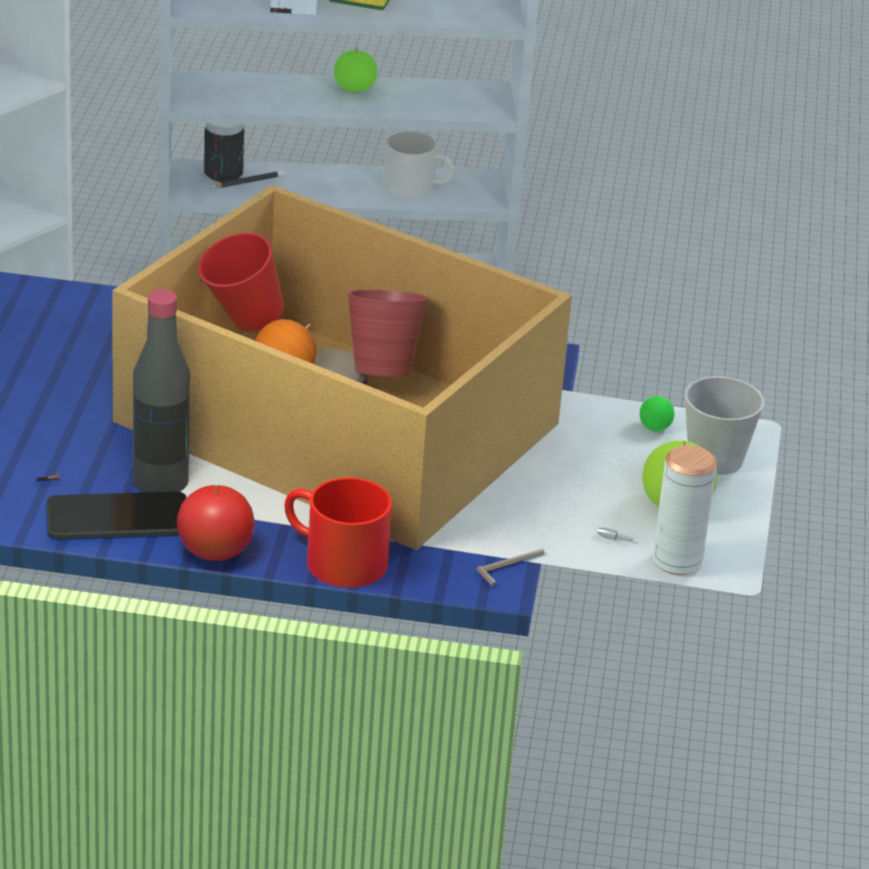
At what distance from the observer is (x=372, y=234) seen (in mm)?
3106

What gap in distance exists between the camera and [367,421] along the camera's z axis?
2837 millimetres

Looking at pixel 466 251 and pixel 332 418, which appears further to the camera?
pixel 466 251

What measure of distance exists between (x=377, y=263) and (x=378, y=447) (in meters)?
0.347

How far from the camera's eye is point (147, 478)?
2.925 metres

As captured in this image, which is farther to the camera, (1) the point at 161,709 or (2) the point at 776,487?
(2) the point at 776,487

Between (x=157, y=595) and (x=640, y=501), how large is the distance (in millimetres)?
1179

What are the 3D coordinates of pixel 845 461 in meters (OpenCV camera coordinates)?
(0.654, 0.044, 4.368)

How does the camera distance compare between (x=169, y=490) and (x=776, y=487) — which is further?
(x=776, y=487)

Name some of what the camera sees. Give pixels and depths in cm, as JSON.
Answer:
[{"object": "ball", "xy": [657, 414], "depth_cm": 307.3}, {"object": "cup", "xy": [243, 280], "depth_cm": 309.9}]

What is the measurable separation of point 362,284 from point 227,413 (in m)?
0.291

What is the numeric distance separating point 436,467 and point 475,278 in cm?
29.2

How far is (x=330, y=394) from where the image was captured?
2.847 m

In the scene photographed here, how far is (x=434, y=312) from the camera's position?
10.202 ft

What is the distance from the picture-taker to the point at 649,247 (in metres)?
4.900

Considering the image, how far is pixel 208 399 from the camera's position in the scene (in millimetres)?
2948

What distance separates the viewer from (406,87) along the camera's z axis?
15.032 feet

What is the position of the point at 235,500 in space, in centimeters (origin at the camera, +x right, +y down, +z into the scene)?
(-20.4, 6.8, 281.8)
